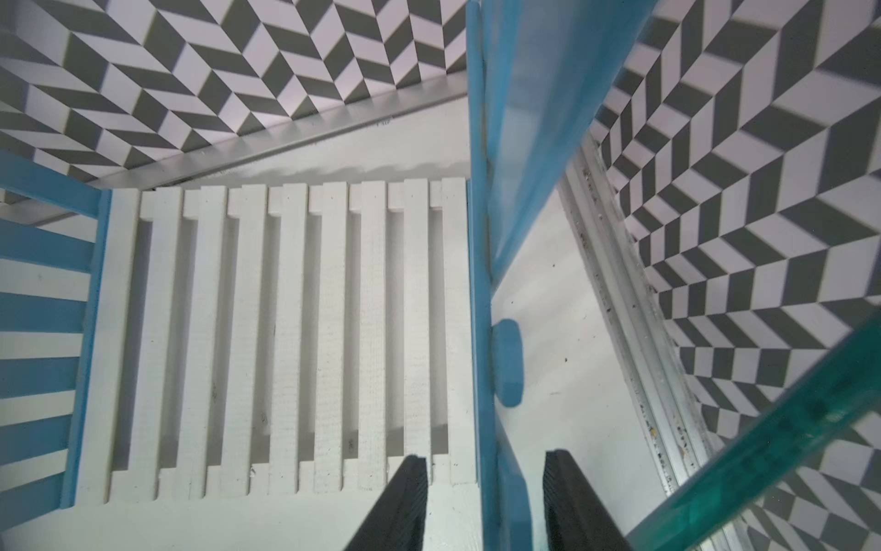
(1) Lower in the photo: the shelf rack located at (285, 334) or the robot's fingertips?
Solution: The robot's fingertips are lower in the photo.
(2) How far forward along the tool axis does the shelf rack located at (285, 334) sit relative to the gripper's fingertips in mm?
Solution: 131 mm from the fingertips.
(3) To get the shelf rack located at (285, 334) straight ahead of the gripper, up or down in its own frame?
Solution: You'd move down.
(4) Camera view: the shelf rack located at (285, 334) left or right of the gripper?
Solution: Hmm, left.
